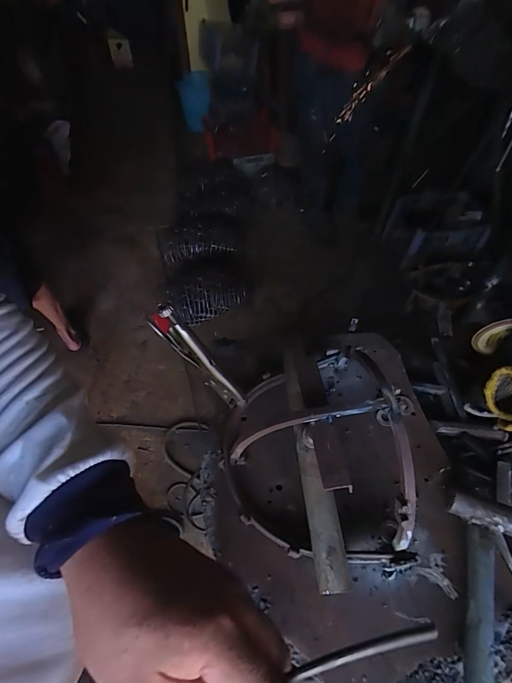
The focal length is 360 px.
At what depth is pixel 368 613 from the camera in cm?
35.9

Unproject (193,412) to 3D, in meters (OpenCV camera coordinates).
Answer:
(-0.242, 0.271, 1.385)

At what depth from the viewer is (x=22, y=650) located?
0.740ft

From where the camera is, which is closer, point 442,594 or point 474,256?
point 442,594

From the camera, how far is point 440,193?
1.693 metres

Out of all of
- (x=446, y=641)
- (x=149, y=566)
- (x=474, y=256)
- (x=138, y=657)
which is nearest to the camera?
(x=138, y=657)

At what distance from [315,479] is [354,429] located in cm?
11.6

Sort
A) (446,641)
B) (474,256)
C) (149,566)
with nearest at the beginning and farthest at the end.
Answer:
(149,566) → (446,641) → (474,256)

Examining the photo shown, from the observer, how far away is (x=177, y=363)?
149.7 centimetres

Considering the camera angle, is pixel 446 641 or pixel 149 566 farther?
pixel 446 641

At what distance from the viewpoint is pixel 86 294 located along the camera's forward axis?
1808 mm

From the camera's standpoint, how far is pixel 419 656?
34.3 cm

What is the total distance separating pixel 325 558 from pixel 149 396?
120.5cm

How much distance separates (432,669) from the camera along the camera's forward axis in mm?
344

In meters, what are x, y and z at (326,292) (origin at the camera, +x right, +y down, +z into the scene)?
(0.361, -0.250, 1.845)

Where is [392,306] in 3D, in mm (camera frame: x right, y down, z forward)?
(686, -174, 1805)

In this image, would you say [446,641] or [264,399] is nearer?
[446,641]

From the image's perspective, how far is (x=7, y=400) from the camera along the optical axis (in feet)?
0.770

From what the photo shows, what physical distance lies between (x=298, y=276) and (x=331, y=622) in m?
1.618

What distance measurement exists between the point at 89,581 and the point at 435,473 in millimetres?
402

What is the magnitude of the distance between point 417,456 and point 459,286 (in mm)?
1451

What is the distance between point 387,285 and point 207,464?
63.30 inches

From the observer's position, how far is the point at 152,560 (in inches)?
7.65
